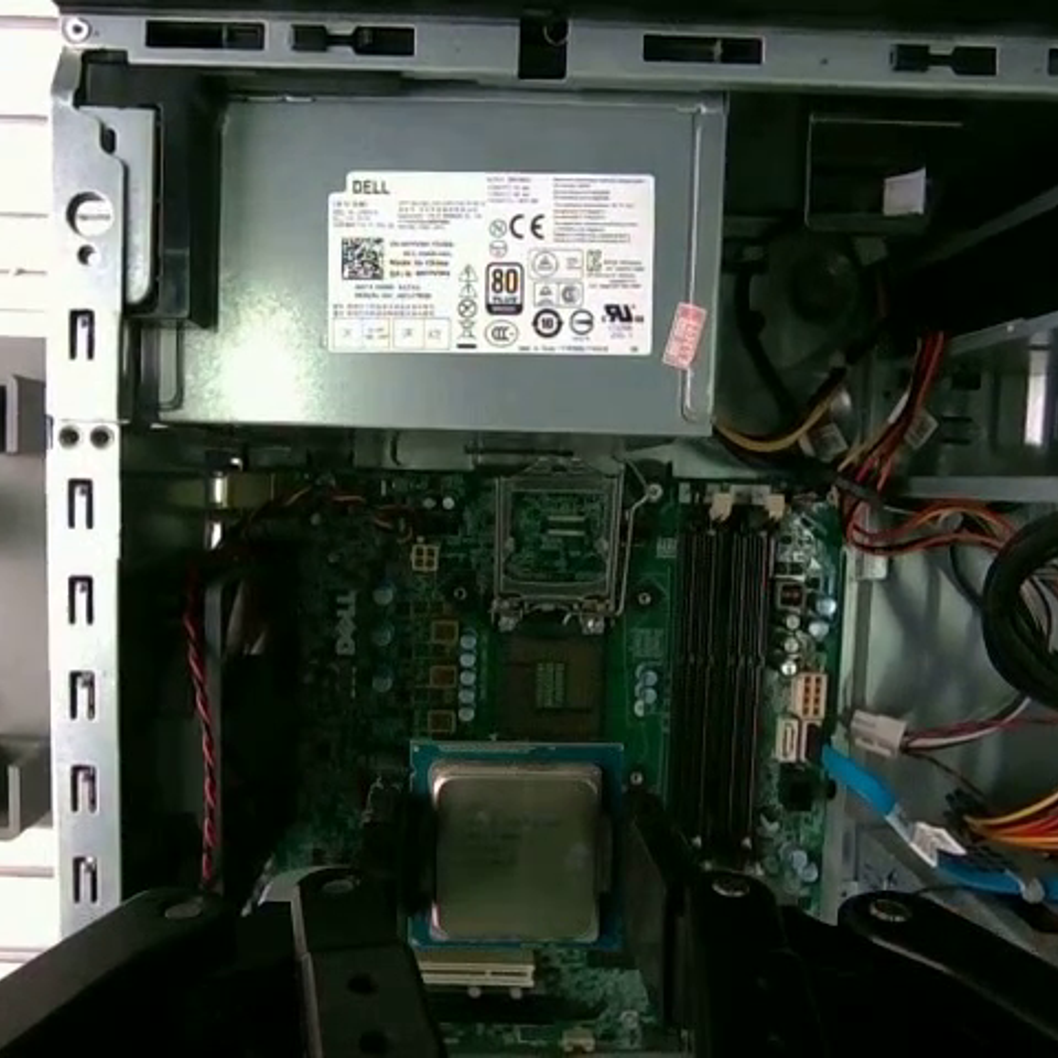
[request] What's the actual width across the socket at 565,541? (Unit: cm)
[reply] ~5.1 cm
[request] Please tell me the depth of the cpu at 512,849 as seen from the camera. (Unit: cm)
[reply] ~15.4 cm
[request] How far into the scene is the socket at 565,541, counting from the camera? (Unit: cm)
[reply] ~35.4 cm
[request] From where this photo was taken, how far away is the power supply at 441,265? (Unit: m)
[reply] ~0.208 m
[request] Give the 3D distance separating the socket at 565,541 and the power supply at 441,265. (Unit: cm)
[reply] ~16.6 cm
